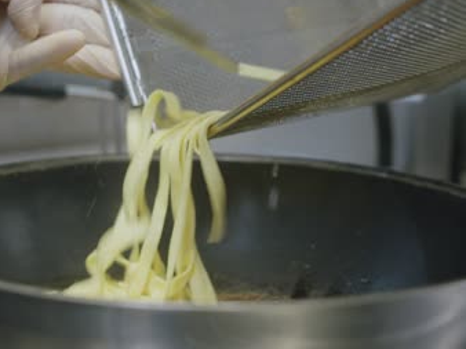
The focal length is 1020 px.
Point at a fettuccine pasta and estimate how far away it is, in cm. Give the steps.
Pixel: (167, 204)
Edges: (139, 298), (178, 100)
Size in the image = √((178 - 139)² + (298 - 100)²) = 202 px
Real size ≈ 14.0 cm
Distance = focal length · real size / size in the image = 1020 · 14.0 / 202 = 70.7 cm
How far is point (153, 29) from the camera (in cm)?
78.5
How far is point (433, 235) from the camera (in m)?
0.694
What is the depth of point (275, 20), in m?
0.814
